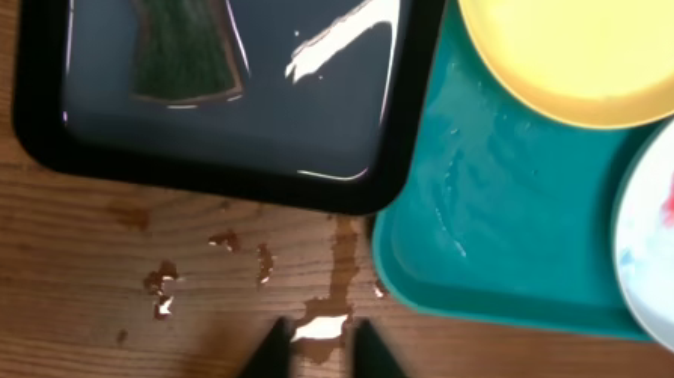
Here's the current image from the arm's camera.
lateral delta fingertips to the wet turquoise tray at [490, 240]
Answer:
10.3 cm to the right.
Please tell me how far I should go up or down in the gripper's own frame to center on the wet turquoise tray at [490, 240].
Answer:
10.0 cm down.
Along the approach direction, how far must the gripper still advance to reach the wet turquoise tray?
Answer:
17.9 cm.
